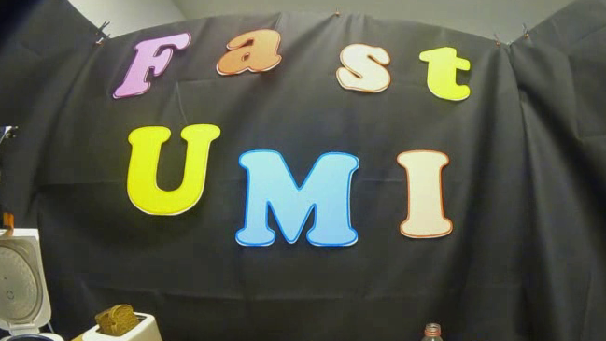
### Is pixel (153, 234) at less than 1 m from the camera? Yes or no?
Yes.

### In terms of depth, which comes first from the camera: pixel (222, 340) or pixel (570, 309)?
pixel (570, 309)

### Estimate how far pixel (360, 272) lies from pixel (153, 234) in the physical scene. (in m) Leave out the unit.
0.659

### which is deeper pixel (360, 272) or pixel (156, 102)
pixel (156, 102)

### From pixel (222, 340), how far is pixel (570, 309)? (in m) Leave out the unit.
0.999

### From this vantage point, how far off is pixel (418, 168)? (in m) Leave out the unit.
0.865

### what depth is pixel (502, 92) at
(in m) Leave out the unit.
0.909

